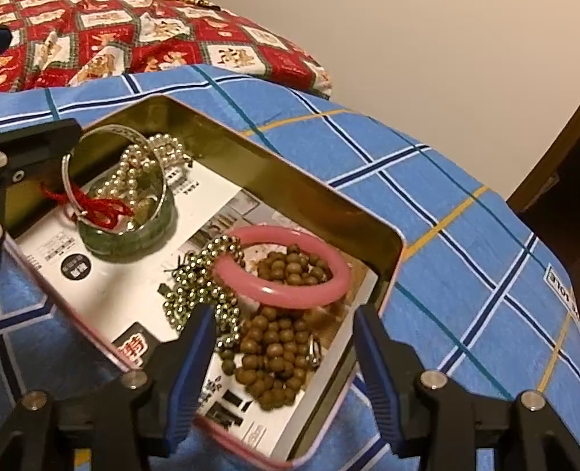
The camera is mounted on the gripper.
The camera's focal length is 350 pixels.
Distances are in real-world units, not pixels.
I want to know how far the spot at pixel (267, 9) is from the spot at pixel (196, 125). roughly 60.4 inches
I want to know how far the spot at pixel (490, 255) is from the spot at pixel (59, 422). roughly 12.5 inches
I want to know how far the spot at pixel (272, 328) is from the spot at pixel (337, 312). roughly 2.1 inches
